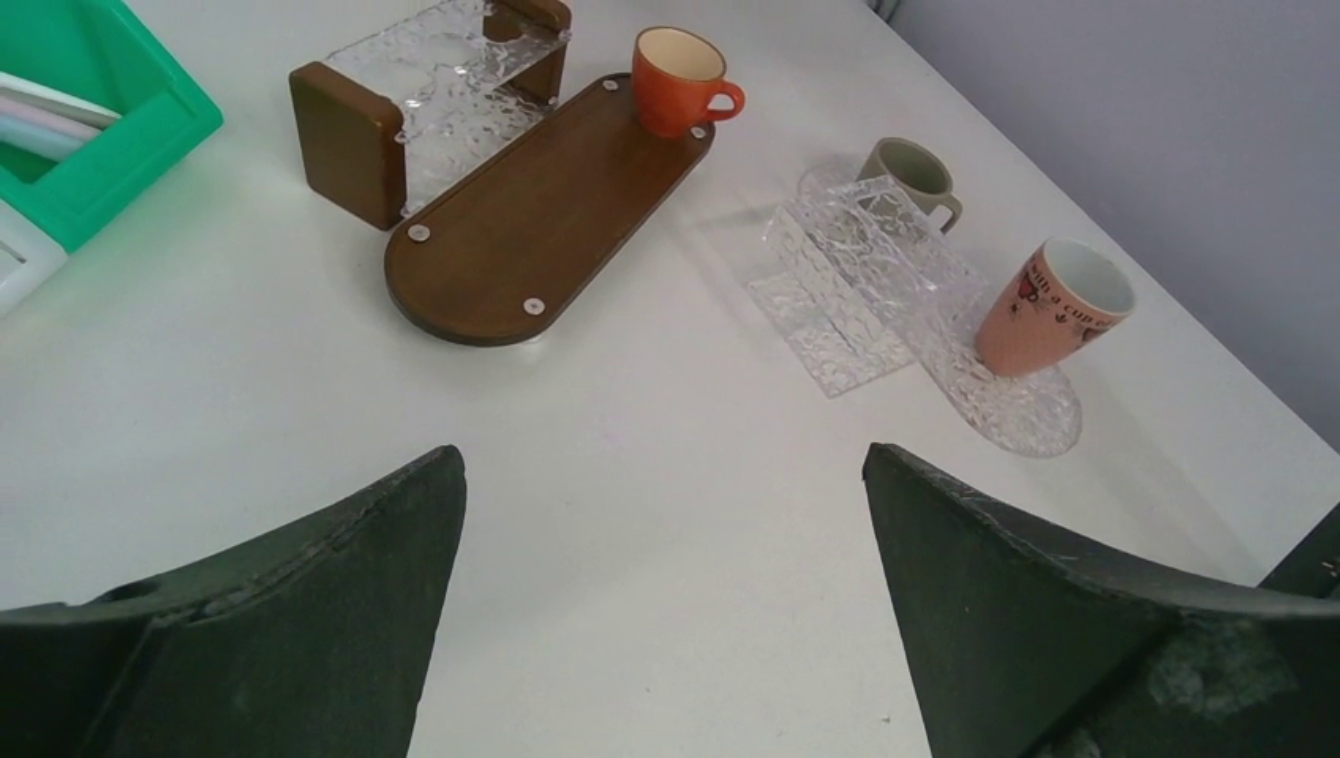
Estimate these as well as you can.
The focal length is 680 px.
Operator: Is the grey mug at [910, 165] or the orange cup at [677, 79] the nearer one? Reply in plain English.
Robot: Looking at the grey mug at [910, 165] and the orange cup at [677, 79], what sits nearer the lens is the orange cup.
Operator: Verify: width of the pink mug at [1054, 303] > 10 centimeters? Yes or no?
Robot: No
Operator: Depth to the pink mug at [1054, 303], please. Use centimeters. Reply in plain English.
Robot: The pink mug at [1054, 303] lies at roughly 41.9 centimeters from the camera.
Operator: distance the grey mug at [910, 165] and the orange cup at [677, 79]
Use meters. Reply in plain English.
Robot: From the grey mug at [910, 165] to the orange cup at [677, 79] it is 0.206 meters.
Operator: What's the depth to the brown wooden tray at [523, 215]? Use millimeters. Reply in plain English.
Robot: The brown wooden tray at [523, 215] lies at roughly 408 millimeters from the camera.
